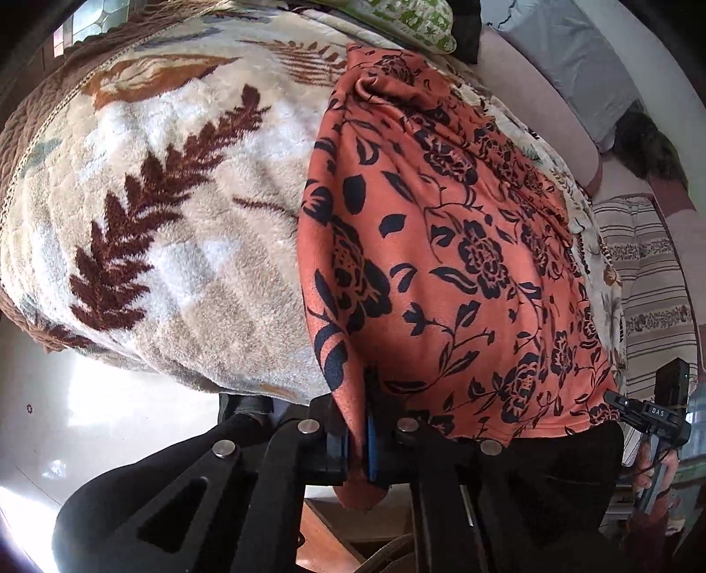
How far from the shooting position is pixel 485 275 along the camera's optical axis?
0.673 feet

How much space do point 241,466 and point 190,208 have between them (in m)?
0.130

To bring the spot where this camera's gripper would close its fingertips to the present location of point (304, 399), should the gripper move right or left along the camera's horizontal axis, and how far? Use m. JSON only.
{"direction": "left", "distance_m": 0.034}

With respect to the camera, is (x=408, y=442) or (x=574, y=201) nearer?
(x=408, y=442)

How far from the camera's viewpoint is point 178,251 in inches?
4.72

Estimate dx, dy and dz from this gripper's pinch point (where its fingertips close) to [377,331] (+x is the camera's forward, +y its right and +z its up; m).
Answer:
(0.026, 0.015, 0.018)

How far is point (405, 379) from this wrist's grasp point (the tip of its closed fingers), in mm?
54

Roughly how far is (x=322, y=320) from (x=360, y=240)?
0.075 metres

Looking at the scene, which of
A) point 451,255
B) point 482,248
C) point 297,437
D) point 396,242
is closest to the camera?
point 297,437

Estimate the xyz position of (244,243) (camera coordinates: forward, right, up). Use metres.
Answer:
(0.135, -0.057, 0.032)

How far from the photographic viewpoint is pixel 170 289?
0.392ft

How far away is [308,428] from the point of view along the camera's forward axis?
0.247 ft

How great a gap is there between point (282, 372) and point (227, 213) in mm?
98

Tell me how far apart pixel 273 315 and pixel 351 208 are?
0.077 meters

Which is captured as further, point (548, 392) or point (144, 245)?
point (548, 392)

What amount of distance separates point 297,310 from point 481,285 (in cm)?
14.5

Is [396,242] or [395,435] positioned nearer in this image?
[395,435]

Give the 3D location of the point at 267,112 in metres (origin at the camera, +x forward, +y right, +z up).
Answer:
(0.157, -0.063, 0.142)

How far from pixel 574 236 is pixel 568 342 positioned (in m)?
0.376

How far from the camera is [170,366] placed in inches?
5.46

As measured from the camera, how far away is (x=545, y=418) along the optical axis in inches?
9.85

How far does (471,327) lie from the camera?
0.621ft

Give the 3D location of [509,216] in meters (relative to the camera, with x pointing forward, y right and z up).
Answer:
(0.227, 0.157, 0.087)

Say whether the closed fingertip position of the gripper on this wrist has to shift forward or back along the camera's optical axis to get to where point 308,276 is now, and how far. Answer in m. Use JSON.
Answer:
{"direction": "back", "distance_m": 0.028}

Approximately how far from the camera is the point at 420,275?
170 millimetres

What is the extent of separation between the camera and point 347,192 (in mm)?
157

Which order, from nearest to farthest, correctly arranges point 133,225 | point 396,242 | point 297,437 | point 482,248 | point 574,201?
point 297,437, point 133,225, point 396,242, point 482,248, point 574,201
